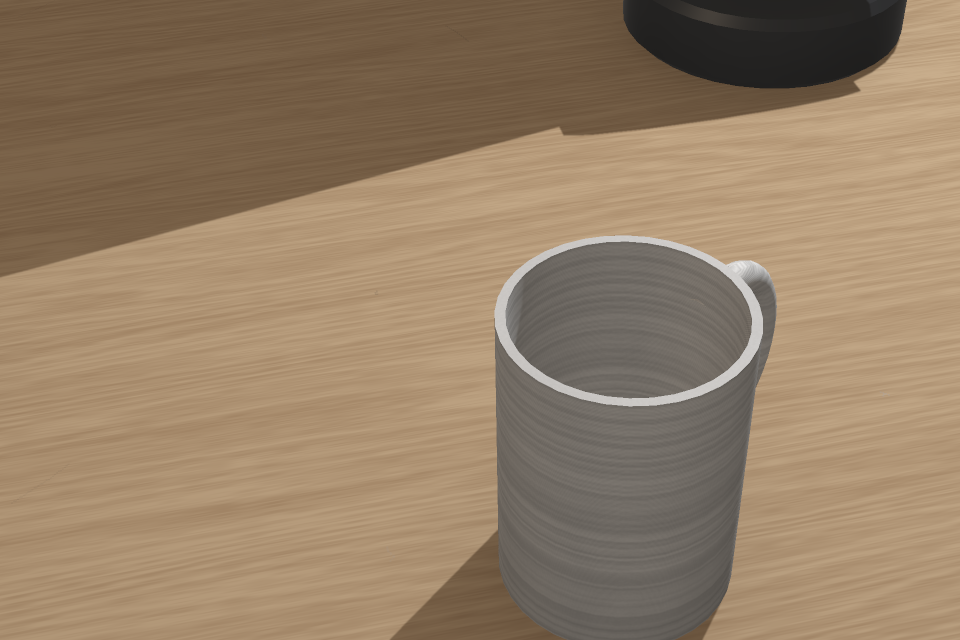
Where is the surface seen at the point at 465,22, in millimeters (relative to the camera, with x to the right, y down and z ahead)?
(-7, -146, 741)

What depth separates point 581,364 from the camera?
1.528ft

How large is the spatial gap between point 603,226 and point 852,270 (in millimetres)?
99

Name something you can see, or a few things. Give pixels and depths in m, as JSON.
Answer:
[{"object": "mug", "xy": [617, 469], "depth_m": 0.399}]

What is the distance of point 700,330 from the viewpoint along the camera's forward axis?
0.446 metres

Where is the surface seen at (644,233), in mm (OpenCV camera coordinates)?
(66, -35, 605)

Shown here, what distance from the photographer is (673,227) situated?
608mm

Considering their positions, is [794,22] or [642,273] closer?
[642,273]

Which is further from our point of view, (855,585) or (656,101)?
(656,101)

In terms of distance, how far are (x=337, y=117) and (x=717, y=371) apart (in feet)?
0.938

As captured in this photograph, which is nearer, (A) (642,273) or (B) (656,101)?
(A) (642,273)

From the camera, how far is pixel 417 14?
2.455 ft

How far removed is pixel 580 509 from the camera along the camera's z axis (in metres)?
0.412

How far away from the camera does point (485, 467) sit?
19.91 inches

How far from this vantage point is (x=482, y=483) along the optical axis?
500 mm

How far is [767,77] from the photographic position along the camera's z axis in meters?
0.680

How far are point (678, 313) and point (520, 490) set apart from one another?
7.2 cm
